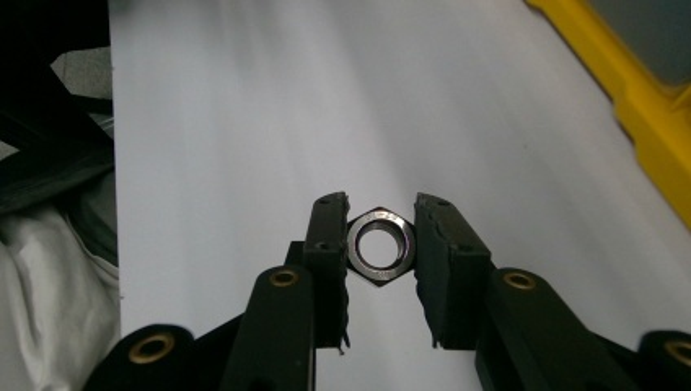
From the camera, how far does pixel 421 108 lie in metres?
0.224

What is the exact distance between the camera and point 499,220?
187mm

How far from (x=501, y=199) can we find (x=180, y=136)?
0.717ft

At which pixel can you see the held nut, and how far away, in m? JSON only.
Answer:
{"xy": [375, 245], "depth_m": 0.193}

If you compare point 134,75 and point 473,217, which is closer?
point 473,217

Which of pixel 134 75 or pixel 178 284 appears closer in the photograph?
pixel 178 284

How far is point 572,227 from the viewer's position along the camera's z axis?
17.8 centimetres

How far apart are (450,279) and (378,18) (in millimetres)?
243

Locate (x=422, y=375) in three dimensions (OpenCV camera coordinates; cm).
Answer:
(3.7, 8.5, 16.7)

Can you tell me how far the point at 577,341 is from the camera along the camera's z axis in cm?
5.2

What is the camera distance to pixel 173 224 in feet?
0.745

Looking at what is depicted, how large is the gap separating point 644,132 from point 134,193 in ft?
0.983

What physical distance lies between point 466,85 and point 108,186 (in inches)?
13.68

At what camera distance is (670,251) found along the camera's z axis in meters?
0.165

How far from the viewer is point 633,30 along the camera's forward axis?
0.565 feet

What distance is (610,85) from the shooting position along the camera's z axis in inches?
7.35

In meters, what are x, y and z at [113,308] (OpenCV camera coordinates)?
(-0.197, 0.096, 0.299)

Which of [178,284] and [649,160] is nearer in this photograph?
[649,160]
